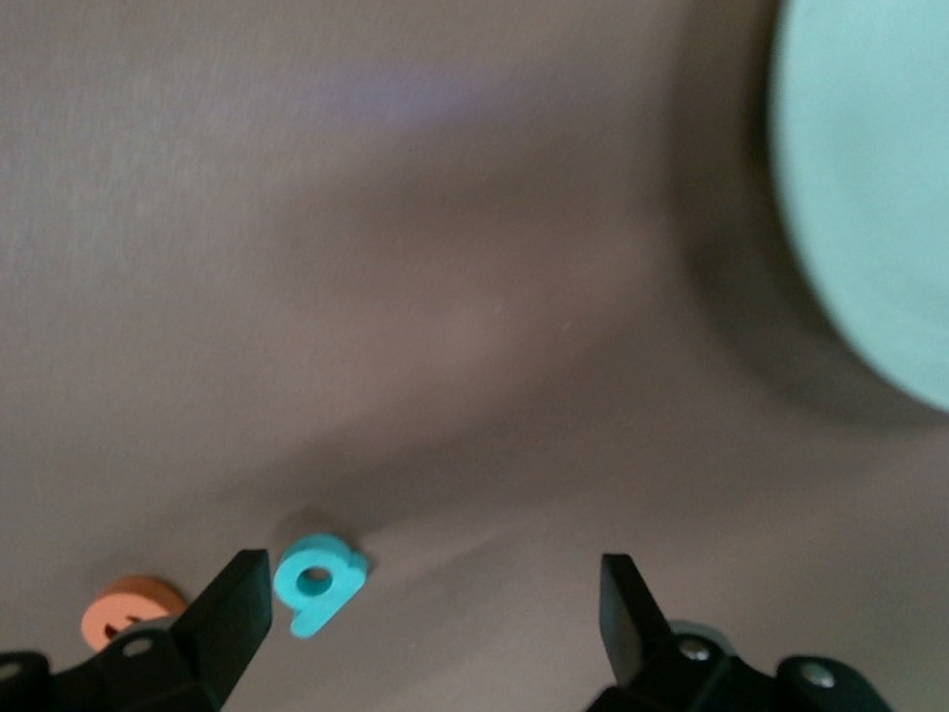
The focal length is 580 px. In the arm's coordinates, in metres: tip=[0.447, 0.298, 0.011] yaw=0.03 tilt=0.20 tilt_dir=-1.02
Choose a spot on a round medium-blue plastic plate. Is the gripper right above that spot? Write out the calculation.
Round medium-blue plastic plate: pixel (862, 66)
Spot straight below the gripper: (437, 527)
Error right in the picture ≈ 0.114 m
Error up in the picture ≈ 0.134 m
Picture right, in the arm's axes = (cos(yaw), sin(yaw)) = (cos(0.03), sin(0.03)) = (1.000, 0.030)
Picture up, in the arm's axes = (-sin(yaw), cos(yaw)) = (-0.030, 1.000)
Move = error right × picture right + error up × picture up = 0.114 × (1.000, 0.030) + 0.134 × (-0.030, 1.000) = (0.110, 0.137) m
New position = tip + move = (0.447, 0.298) + (0.110, 0.137) = (0.557, 0.435) m
Distance to move = √(0.110² + 0.137²) = 0.176 m
Lined up (within 0.02 m)? 0.176 ≥ 0.02, so no
